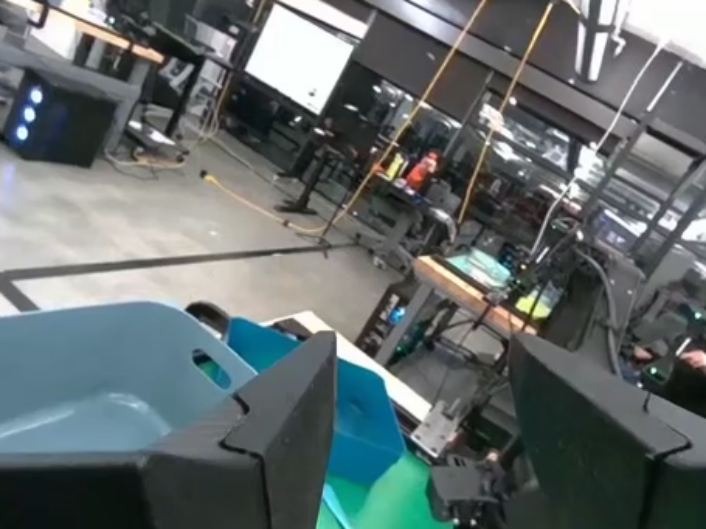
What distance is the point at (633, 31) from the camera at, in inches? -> Approximately 162.8 in.
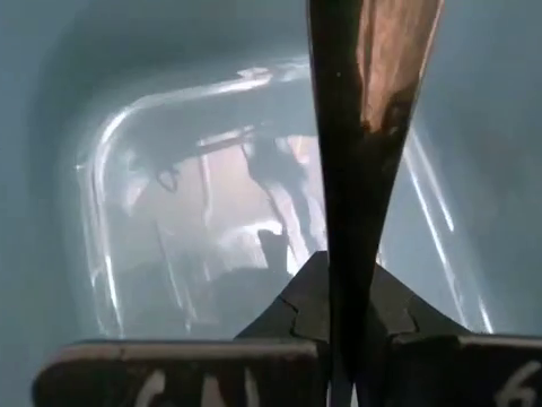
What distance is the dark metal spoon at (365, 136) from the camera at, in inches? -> Approximately 2.0 in.
